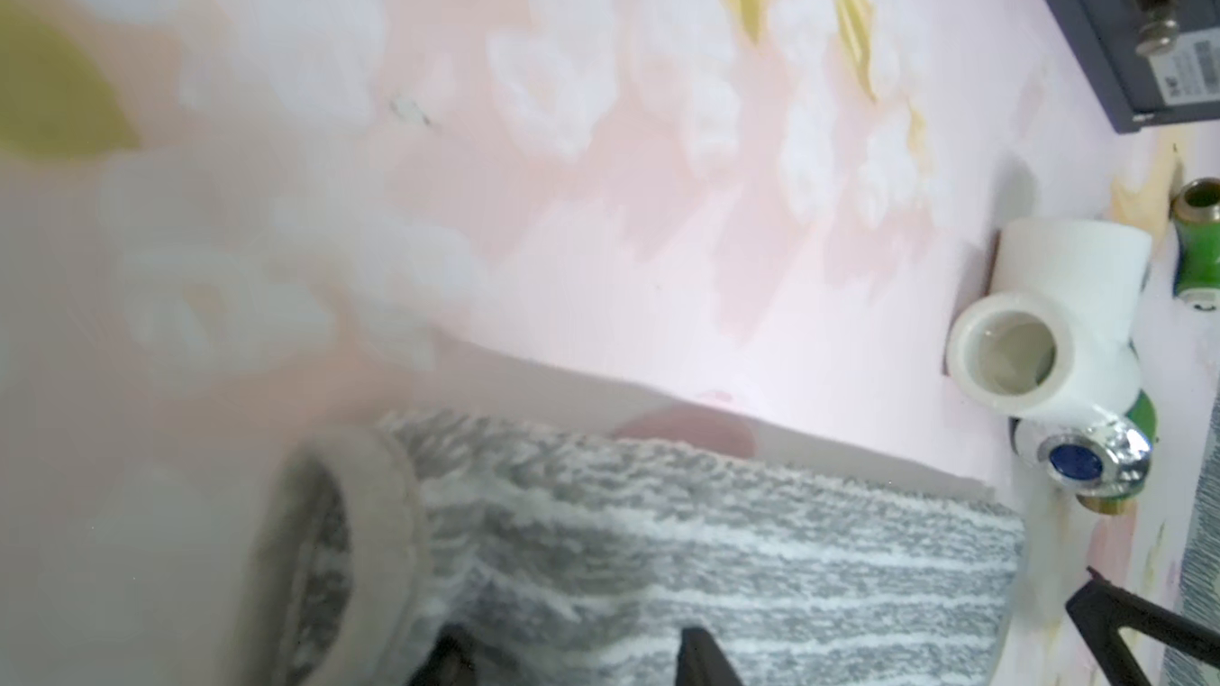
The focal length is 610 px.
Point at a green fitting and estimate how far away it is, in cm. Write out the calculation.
Pixel: (1207, 205)
Edge pixels: (1206, 178), (1206, 310)
Size in pixels = 310 - 178 = 132 px
Real size ≈ 7.9 cm
Distance from the camera = focal length * real size / size in pixels = 610 * 7.9 / 132 = 36.5 cm
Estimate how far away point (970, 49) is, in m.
0.18
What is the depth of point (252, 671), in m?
0.08
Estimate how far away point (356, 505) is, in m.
0.08
